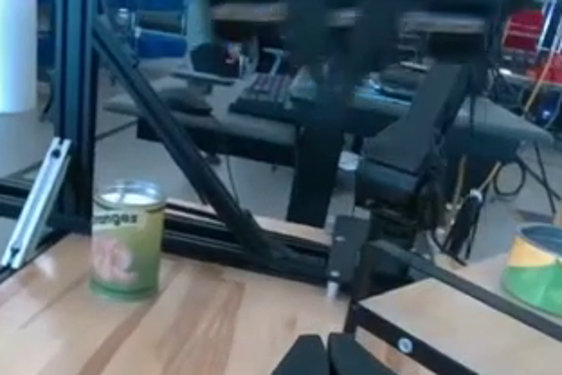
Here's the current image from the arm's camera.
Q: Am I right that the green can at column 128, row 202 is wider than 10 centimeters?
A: no
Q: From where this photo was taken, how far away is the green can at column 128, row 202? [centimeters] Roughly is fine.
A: 52 centimeters
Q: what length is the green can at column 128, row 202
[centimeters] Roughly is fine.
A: 11 centimeters
